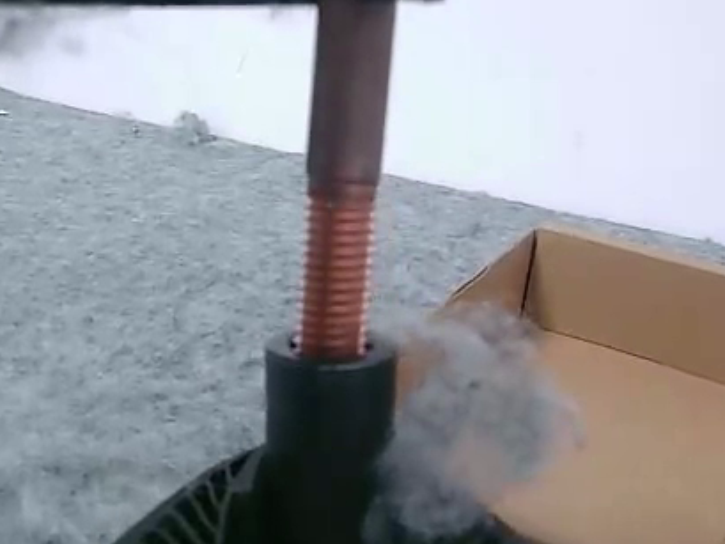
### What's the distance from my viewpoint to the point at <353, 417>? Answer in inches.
Approximately 3.9 in.

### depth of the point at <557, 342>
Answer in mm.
Estimated at 291 mm.

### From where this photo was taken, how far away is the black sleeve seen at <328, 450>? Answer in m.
Approximately 0.101 m.

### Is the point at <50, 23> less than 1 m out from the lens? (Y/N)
Y

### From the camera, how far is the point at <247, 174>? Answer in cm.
Depth: 47.8 cm.

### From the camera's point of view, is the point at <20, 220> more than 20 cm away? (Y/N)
Y

